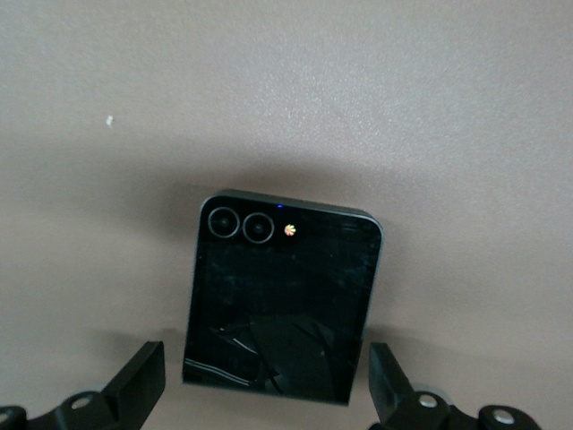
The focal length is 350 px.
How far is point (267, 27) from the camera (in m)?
0.129
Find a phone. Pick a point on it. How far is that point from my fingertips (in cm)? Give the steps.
Where the fingertips would meet: pixel (267, 350), depth ≈ 16.4 cm
Phone: pixel (285, 266), depth ≈ 13.5 cm
Ahead = object depth - fingertip depth = 13.5 - 16.4 = -2.9 cm
Right of the fingertips ≈ 0.9 cm
Down from the fingertips ≈ -4.4 cm
Straight-line distance = √(ahead² + right² + down²) = √((-2.9)² + 0.9² + (-4.4)²) = 5.3 cm
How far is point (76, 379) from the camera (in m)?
0.161
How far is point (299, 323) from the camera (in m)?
0.140
